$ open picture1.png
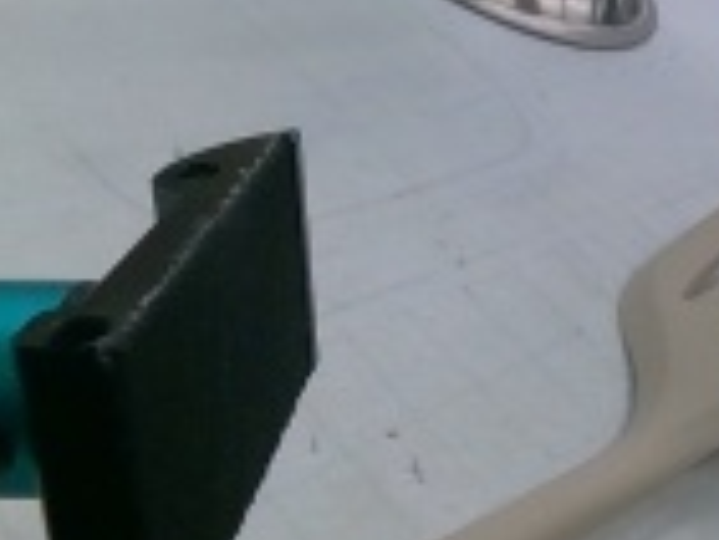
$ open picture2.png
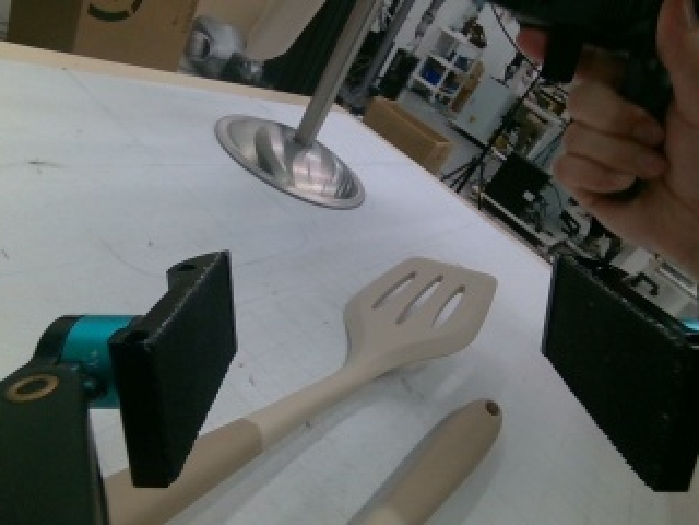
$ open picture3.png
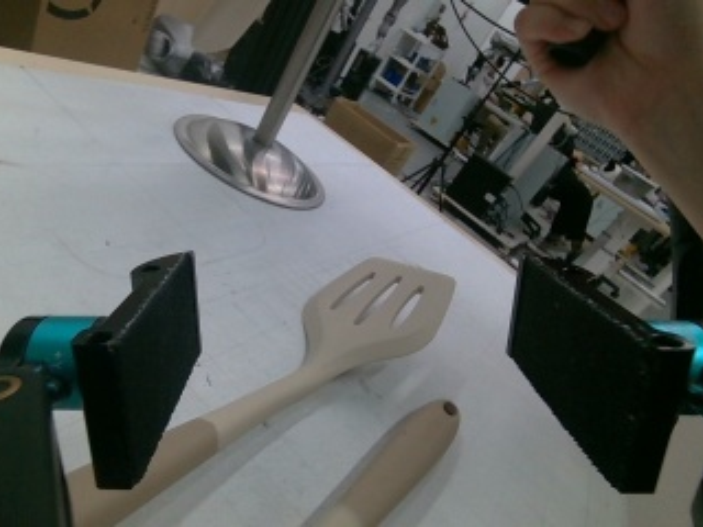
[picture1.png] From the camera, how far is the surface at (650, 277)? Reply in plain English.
28.9 cm, roughly.
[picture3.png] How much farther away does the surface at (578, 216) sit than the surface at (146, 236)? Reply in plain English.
My estimate is 326.6 cm.
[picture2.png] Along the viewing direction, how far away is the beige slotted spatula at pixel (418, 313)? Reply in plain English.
27.5 cm from the camera.
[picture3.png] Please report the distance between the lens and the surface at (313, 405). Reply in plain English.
Estimated at 23.1 cm.
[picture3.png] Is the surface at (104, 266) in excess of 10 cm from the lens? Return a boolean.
True
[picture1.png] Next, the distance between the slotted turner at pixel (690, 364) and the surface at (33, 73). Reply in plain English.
I'd say 16.5 cm.
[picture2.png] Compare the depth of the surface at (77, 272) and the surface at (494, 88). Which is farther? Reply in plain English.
Probably the surface at (494, 88).
